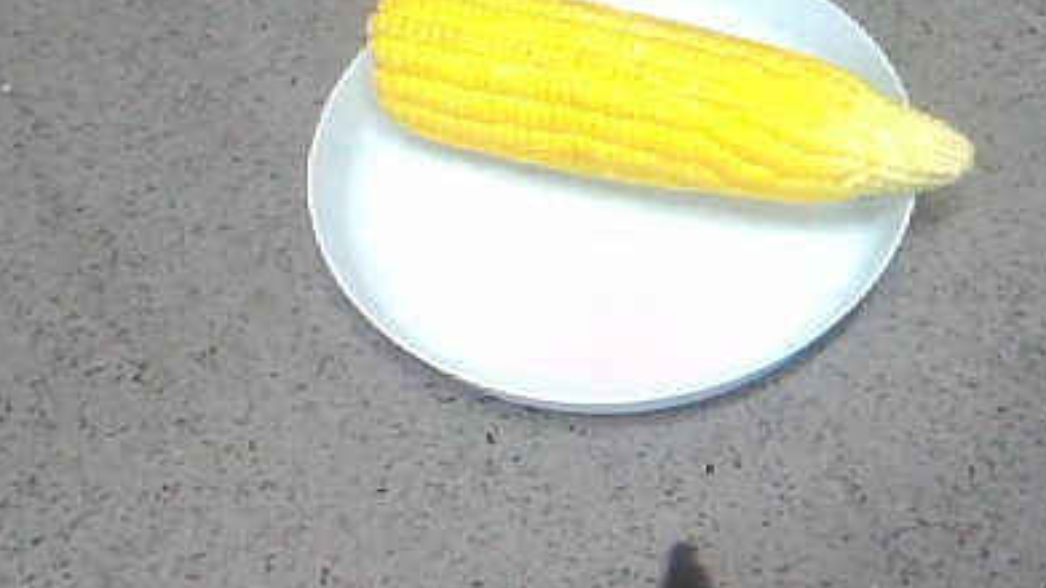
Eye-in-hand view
Guess the length of the corn.
(A) 177 millimetres
(B) 280 millimetres
(C) 442 millimetres
(D) 699 millimetres
Answer:
A
I want to know how far the plate is from the camera.
(A) 554 millimetres
(B) 385 millimetres
Answer:
B
For a 22 millimetres opening, is the corn narrow enough?
(A) Yes
(B) No
Answer:
B
